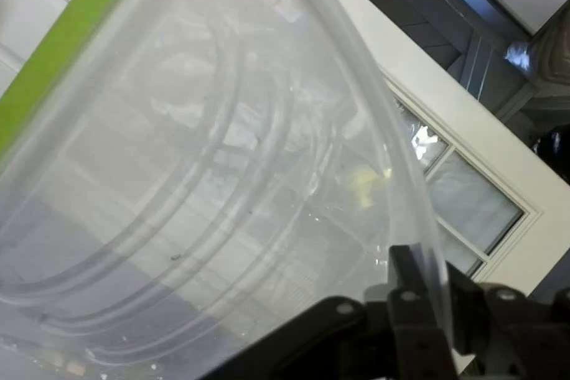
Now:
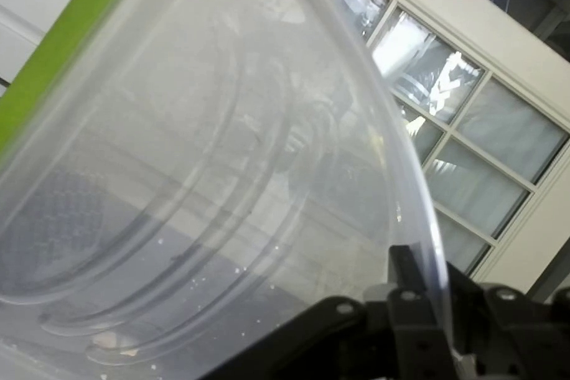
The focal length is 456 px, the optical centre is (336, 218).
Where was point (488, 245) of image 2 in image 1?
hidden
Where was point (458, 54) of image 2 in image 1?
[424, 127]
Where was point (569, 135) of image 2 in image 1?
[522, 212]
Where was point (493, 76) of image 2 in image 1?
[455, 151]
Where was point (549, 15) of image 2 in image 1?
[522, 90]
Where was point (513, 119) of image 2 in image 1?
[471, 194]
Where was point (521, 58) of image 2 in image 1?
[482, 137]
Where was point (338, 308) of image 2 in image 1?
on the gripper
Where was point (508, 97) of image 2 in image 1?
[468, 172]
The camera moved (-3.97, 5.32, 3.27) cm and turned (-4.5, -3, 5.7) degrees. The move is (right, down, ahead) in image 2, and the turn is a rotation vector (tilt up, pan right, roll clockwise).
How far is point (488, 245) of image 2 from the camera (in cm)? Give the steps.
Same point in image 1: hidden, so can't triangulate
Depth: about 133.7 cm
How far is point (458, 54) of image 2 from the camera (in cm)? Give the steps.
Same point in image 1: (424, 127)
Lens distortion: small
Without the rotation = (424, 127) rotated by (4.5, 3, -5.7) degrees = (439, 78)
Shift in y = 78 - 54 = 24 px
Pixels from centre = 78 - 218 = -140 px
Depth = (focal length * move down - pixels from centre * move ahead) / shift = (456 * 5.32 - (-140) * 3.27) / 24 = (2425.92 - (-457.8)) / 24 = 2883.72 / 24 = 120.2 cm
